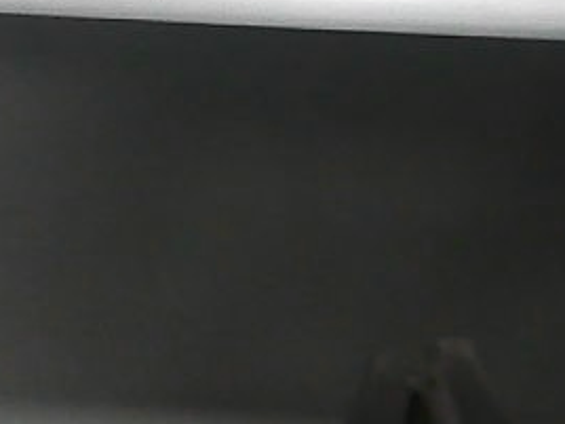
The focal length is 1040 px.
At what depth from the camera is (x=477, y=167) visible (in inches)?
42.01

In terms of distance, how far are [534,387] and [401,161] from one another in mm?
266

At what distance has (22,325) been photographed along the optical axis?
1132 millimetres

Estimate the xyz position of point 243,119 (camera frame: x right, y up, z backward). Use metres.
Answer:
(-0.042, 0.100, -1.130)

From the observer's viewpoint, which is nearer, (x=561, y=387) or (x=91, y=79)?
(x=561, y=387)

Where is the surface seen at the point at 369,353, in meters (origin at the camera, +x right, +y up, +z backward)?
(0.089, -0.143, -1.060)

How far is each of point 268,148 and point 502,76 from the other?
0.262 m

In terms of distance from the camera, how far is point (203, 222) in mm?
1116

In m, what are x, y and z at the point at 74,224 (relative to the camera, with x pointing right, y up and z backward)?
(-0.218, -0.012, -1.144)

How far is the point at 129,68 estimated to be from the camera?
45.45 inches

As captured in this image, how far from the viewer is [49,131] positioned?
3.827 ft

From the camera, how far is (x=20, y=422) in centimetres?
110.7

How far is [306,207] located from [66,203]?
259 mm

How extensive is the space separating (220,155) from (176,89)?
0.090m

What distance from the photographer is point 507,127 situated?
1072mm

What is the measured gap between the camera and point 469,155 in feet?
3.518

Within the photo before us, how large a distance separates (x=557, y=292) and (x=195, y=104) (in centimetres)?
43.5

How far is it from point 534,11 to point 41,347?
861mm

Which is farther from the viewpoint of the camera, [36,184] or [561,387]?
[36,184]

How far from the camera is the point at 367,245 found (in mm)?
1075
